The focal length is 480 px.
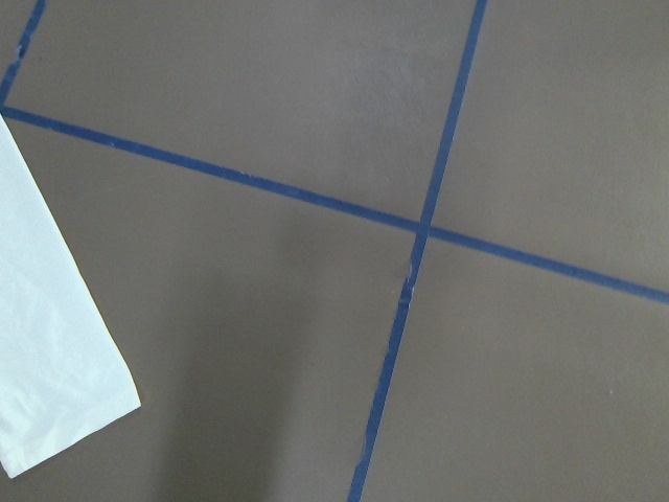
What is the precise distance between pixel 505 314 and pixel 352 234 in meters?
0.150

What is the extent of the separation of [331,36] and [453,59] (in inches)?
4.61

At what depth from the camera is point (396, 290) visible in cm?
42.1

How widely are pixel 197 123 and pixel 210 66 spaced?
0.058 meters

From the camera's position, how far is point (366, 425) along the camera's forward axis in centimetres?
40.2

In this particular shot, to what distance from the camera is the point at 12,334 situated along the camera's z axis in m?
0.405

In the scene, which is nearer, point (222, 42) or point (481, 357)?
point (481, 357)

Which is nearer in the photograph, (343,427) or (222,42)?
(343,427)

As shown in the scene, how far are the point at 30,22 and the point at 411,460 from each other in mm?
524

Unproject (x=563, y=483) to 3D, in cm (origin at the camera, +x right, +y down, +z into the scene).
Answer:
(18.9, 19.4, 39.9)

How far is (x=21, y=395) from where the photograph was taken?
1.304 feet

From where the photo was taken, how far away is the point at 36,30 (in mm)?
451

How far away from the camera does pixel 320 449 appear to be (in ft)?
1.304

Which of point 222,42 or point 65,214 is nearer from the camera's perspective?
point 65,214

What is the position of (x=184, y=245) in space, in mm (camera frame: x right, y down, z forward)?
(-132, -4, 422)

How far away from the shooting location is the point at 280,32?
18.01 inches

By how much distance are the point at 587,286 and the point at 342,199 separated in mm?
230

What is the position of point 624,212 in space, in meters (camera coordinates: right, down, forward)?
(0.262, -0.033, 0.438)

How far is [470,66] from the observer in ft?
1.502

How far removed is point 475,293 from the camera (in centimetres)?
42.2

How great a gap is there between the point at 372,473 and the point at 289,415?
8.3cm
